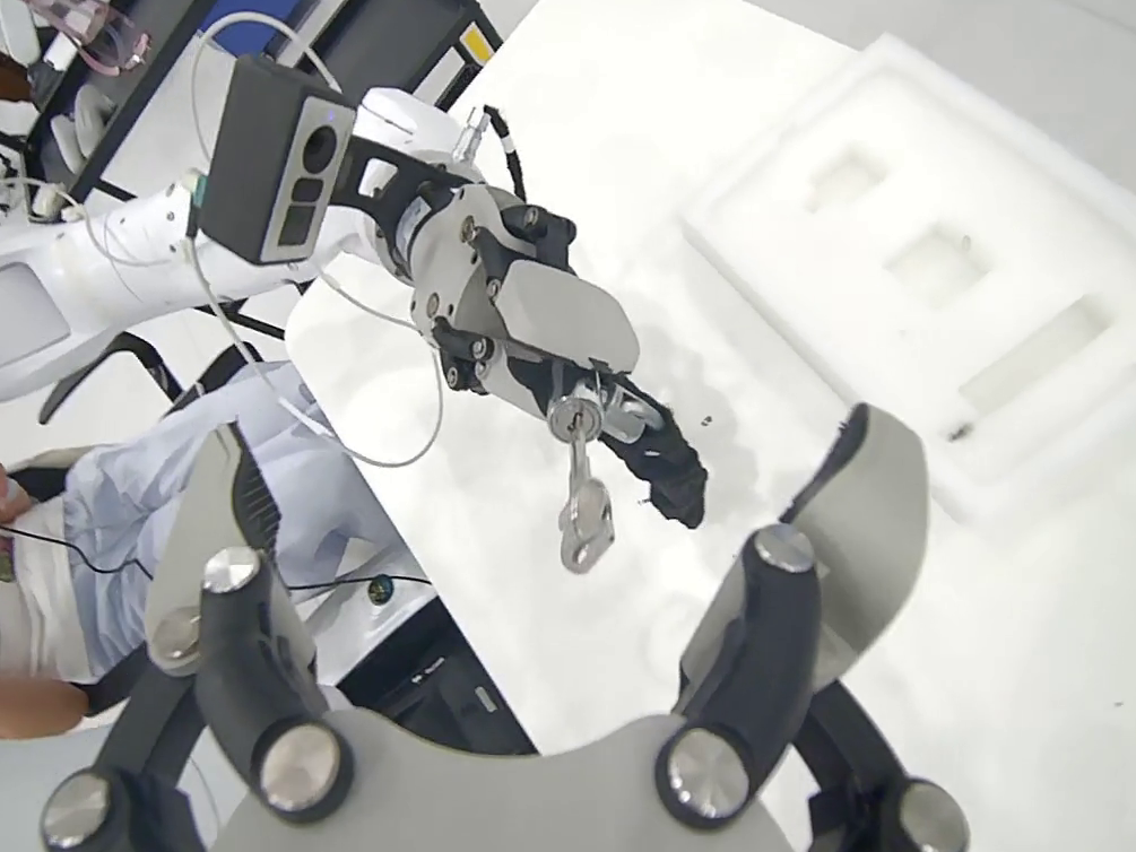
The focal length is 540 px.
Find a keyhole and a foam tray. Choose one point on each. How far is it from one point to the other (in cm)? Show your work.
Keyhole: at (574, 409), depth ≈ 18.0 cm
Foam tray: at (948, 276), depth ≈ 35.5 cm
Gap across the image ≈ 28.7 cm
Depth gap = 35.5 - 18.0 = 17.5 cm
Total distance = sqrt(gap across the image^2 + depth gap^2) = sqrt(28.7^2 + 17.5^2) = 33.6 cm
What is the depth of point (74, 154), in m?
0.810
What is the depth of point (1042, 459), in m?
0.305
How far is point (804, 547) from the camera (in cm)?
7.7
